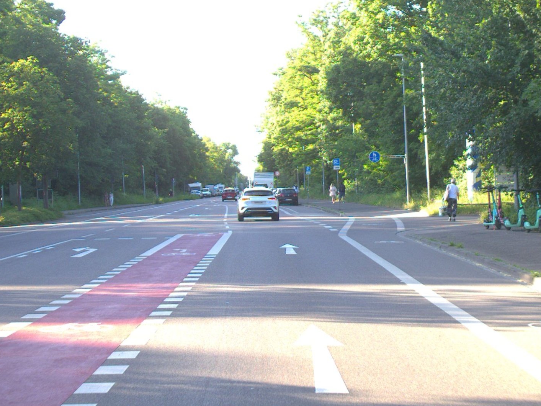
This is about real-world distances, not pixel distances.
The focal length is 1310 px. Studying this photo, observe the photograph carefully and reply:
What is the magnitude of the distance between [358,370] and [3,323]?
18.3 feet

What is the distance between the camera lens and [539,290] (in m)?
19.3

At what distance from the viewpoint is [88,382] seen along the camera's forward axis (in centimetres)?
1030

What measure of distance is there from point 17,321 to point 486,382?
265 inches

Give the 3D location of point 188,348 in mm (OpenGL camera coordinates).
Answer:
(-780, -1373, -12458)

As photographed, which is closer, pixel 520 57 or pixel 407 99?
pixel 520 57

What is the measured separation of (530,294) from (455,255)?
9.83 m

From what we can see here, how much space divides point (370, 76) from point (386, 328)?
6451 cm

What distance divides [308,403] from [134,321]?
20.0ft

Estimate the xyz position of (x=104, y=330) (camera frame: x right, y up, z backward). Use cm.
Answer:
(-178, -135, -1407)

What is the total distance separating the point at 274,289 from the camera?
19455 mm

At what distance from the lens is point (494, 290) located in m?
19.3

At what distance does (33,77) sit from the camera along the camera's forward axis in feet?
240

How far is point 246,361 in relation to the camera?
450 inches

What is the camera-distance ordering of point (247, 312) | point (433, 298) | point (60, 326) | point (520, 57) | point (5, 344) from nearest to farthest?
point (5, 344) < point (60, 326) < point (247, 312) < point (433, 298) < point (520, 57)

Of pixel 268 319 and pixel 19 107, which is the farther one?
pixel 19 107

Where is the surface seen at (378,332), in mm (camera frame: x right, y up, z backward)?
(1137, -1353, -13763)

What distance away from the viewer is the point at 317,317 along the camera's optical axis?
15.3 metres

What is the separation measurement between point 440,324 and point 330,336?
1.72 m

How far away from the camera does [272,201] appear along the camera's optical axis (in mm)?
57191

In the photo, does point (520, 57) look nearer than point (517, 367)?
No

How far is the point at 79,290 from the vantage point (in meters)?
19.6

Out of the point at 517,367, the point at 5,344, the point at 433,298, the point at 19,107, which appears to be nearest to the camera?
the point at 517,367
